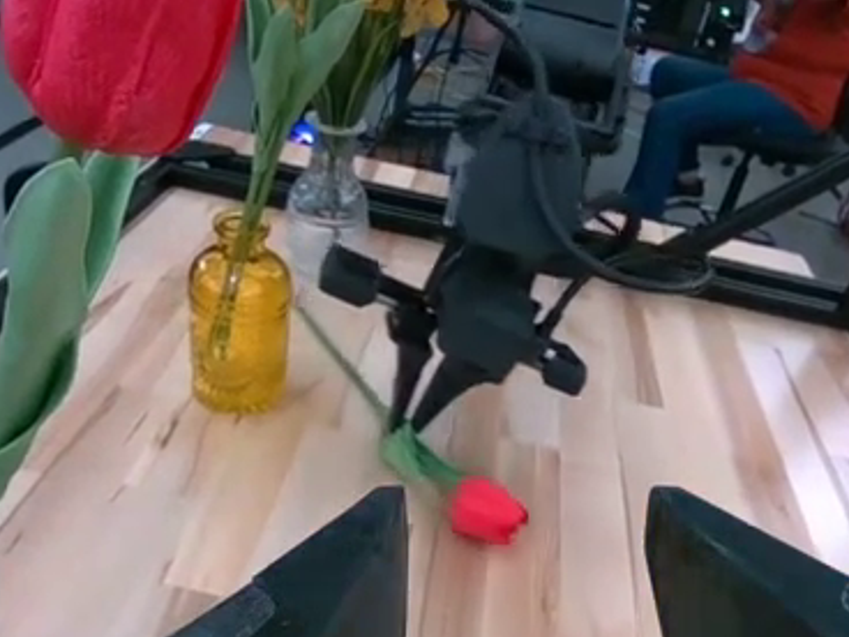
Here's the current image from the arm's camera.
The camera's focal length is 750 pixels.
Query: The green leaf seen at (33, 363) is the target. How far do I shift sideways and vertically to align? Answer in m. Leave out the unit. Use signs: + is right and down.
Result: (-0.099, -0.009)
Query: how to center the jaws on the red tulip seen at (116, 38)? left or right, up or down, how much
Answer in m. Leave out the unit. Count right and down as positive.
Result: (-0.059, -0.067)
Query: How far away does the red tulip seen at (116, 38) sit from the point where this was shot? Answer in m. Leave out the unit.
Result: 0.106
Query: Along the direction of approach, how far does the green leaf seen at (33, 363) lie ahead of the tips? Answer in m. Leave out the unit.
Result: 0.051
